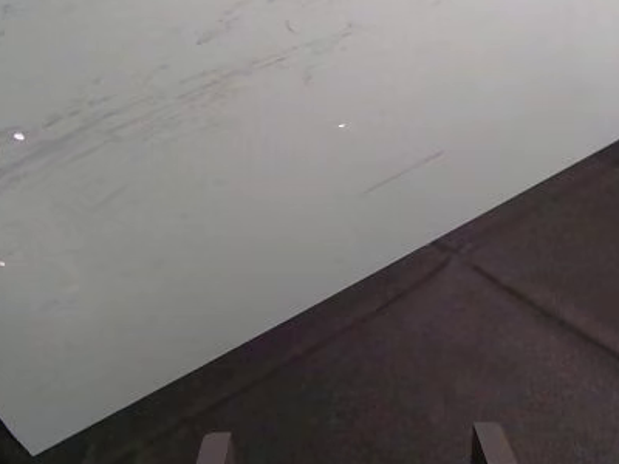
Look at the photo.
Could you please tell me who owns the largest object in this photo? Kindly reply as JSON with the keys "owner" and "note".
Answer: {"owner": null, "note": "The photo can't show who owns it, so I can't tell."}
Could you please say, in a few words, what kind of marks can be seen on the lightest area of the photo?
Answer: Faint smudges and scuff streaks
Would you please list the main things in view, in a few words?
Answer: Pale flat panel, dark seamed surface, two gripper tips
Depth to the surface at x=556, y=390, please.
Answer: 35.5cm
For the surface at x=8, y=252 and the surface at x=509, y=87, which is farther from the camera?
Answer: the surface at x=509, y=87
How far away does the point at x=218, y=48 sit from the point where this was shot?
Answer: 64.1cm
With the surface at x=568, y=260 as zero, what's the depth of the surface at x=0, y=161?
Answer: 16.4cm
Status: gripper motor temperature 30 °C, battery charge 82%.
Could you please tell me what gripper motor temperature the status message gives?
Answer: The status message gives a gripper motor temperature of 30 °C.
